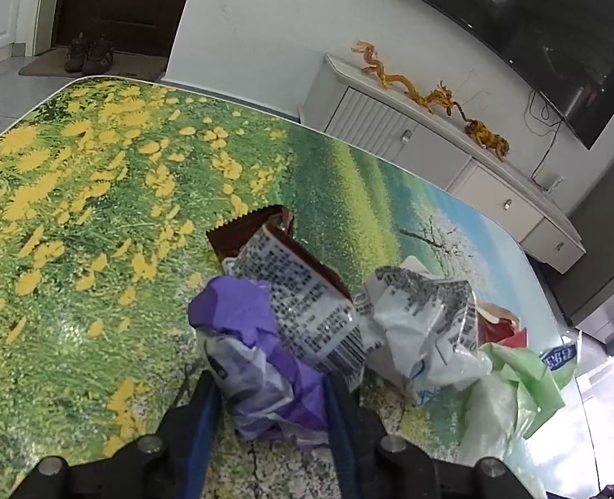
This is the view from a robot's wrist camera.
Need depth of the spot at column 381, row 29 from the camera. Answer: 1.120 m.
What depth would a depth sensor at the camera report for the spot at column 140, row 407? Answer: 0.106 m.
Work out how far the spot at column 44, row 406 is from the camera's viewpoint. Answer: 0.087 m.
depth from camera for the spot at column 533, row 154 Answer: 1.494 m.
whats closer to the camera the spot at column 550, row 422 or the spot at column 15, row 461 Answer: The spot at column 15, row 461.
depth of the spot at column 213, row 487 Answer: 0.097 m.
